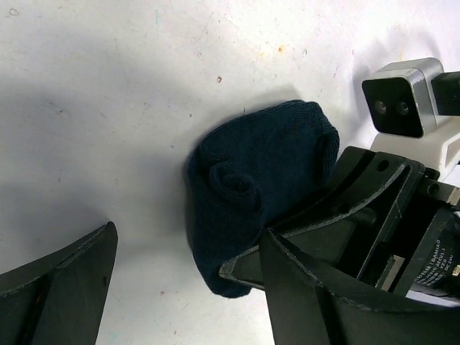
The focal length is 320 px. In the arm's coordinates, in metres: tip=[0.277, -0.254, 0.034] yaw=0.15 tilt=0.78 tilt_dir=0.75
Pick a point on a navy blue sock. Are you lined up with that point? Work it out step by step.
Navy blue sock: pixel (259, 163)
Spot straight below the gripper: (159, 212)
Error right in the image ≈ 0.059 m
Error up in the image ≈ 0.017 m
Image right, in the arm's axes = (cos(yaw), sin(yaw)) = (cos(0.15), sin(0.15)) = (0.989, 0.149)
Image up, in the arm's axes = (-sin(yaw), cos(yaw)) = (-0.149, 0.989)
Move = error right × image right + error up × image up = 0.059 × (0.989, 0.149) + 0.017 × (-0.149, 0.989) = (0.056, 0.026) m
Goal = tip + move = (0.277, -0.254) + (0.056, 0.026) = (0.333, -0.228) m
Distance to move = √(0.056² + 0.026²) = 0.062 m
Lined up (within 0.02 m)? 0.062 ≥ 0.02, so no
